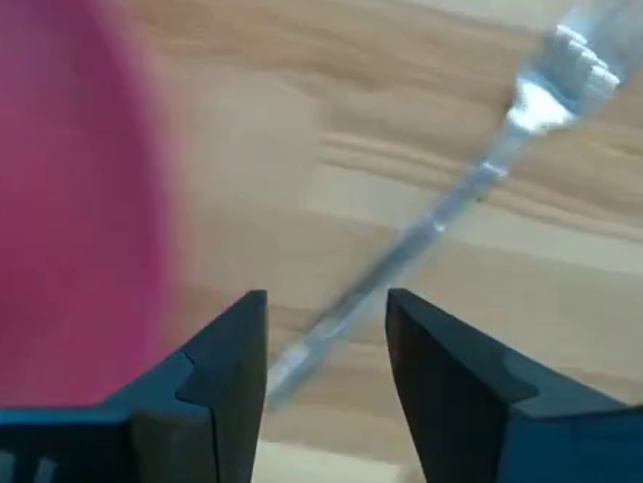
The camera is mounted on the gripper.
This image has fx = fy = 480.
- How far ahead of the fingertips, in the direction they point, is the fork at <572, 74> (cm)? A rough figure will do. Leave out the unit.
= 8
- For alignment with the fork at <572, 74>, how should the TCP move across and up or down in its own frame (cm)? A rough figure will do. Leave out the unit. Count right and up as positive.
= 9, 5
